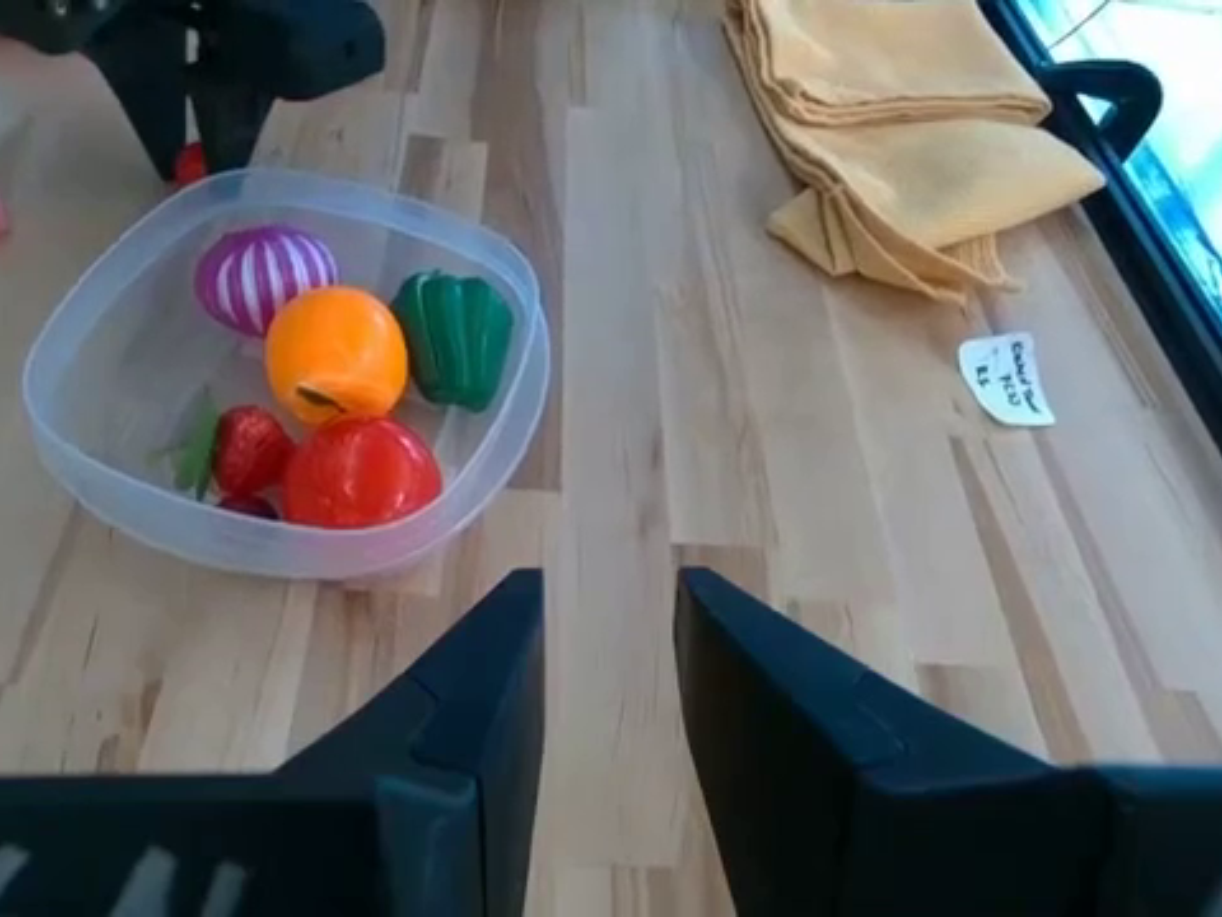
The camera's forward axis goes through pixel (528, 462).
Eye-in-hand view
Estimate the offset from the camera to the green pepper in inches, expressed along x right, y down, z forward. (-1.3, -2.0, 12.7)
